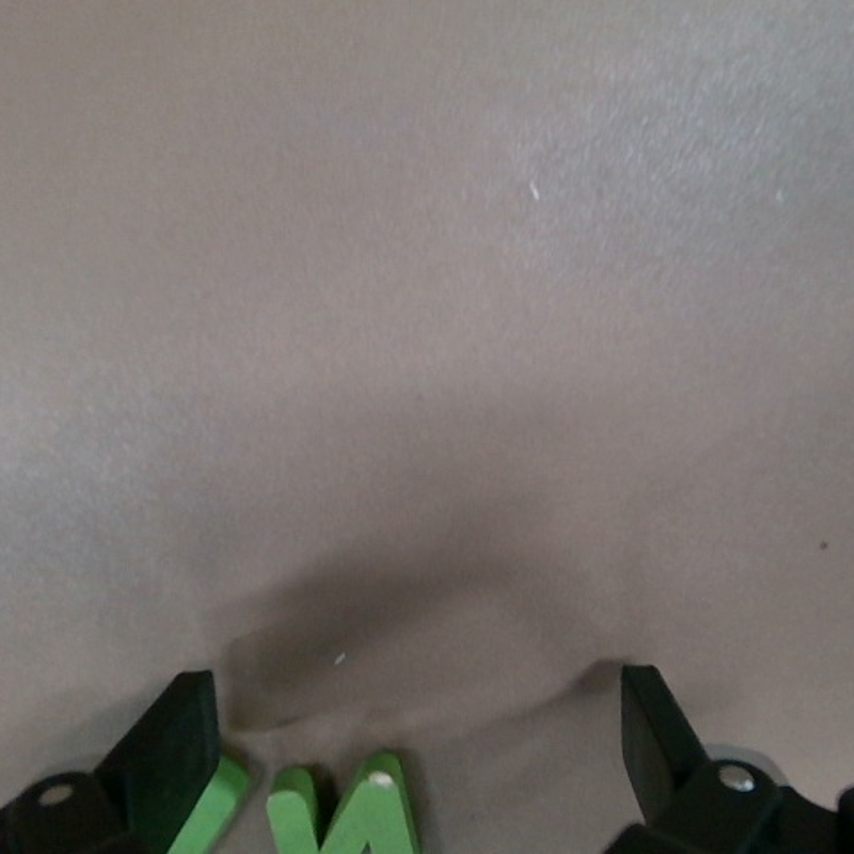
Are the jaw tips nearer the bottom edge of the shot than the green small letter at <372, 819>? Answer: no
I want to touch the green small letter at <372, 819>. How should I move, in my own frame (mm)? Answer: 10 left, 24 down and 17 back
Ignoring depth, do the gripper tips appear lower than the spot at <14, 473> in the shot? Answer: yes
